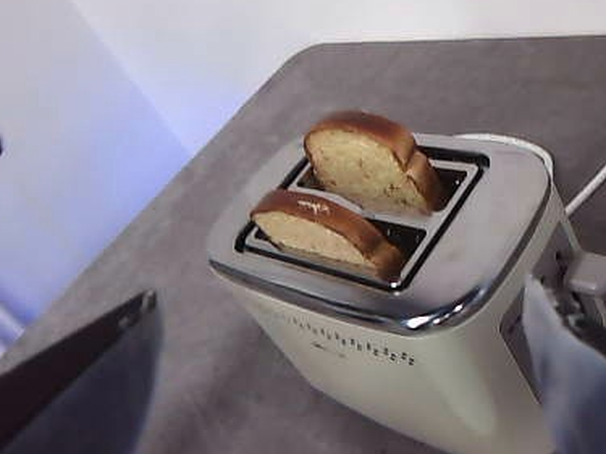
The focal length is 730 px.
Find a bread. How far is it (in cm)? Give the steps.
Location: (309, 227)
Opposite edges: (254, 209), (400, 252)
Size in pixels = √((400 - 254)² + (252 - 209)²) = 152 px
Physical size ≈ 10.3 cm
Depth = focal length · physical size / size in pixels = 730 · 10.3 / 152 = 49.5 cm
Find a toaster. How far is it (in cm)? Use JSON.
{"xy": [420, 349], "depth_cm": 41.6}
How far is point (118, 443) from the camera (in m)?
0.110
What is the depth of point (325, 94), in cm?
104.7
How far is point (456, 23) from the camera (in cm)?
98.3
